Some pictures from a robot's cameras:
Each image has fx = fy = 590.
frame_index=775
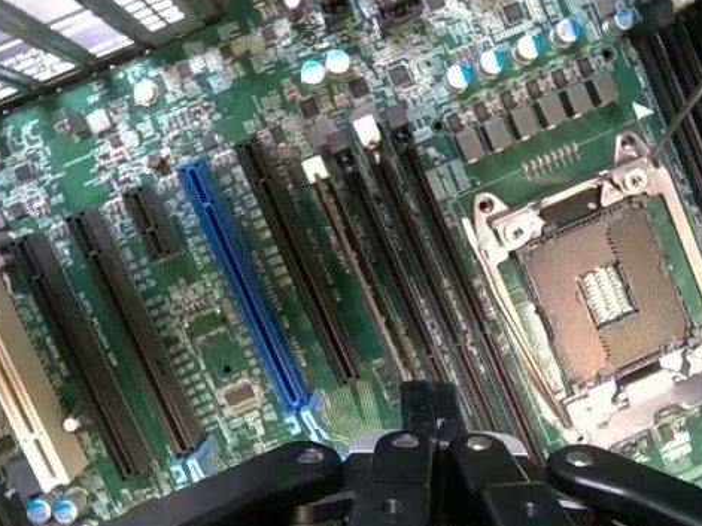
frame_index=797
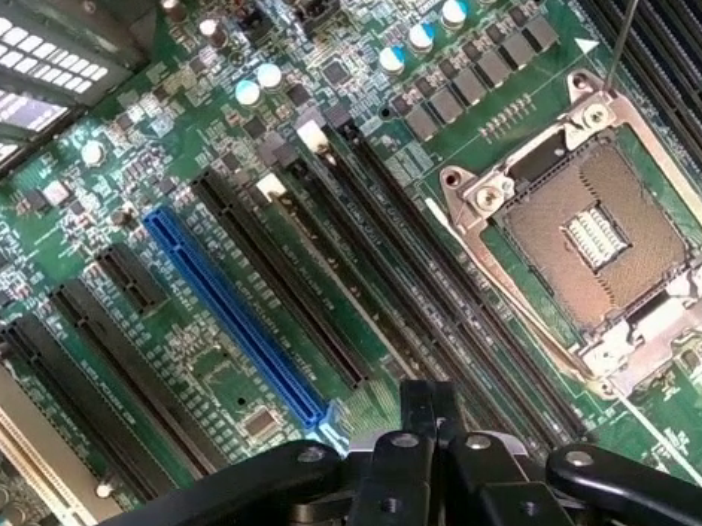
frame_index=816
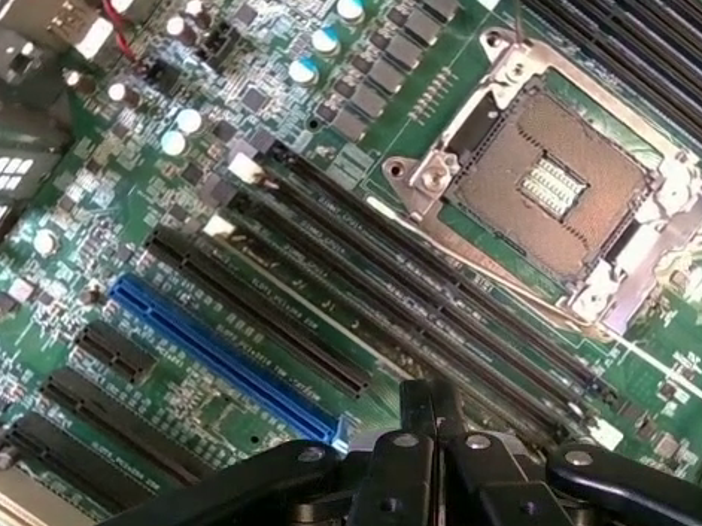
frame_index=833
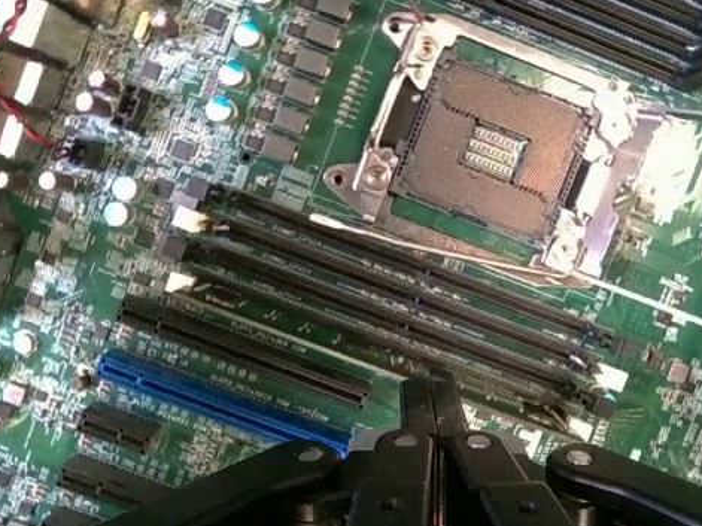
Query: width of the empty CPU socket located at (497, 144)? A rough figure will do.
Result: 2 inches
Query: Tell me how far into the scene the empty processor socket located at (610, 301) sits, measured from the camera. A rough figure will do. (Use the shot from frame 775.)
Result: 8 inches
